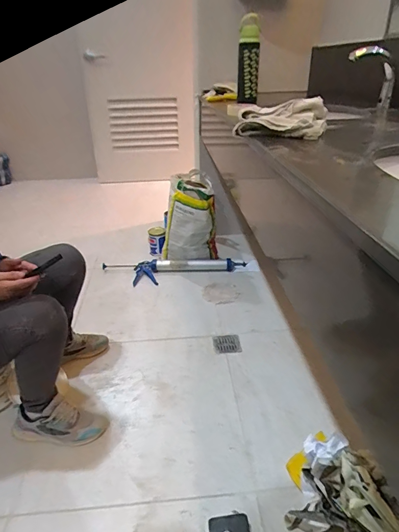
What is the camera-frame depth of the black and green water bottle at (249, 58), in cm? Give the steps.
Edge pixels: (250, 13), (246, 103)
Physical size across the view ≈ 33.9 cm
Size in pixels = √((250 − 246)² + (103 − 13)²) = 90 px
Focal length ≈ 360 px
Depth = focal length × physical size ÷ size in pixels = 360 × 33.9 ÷ 90 = 135.6 cm
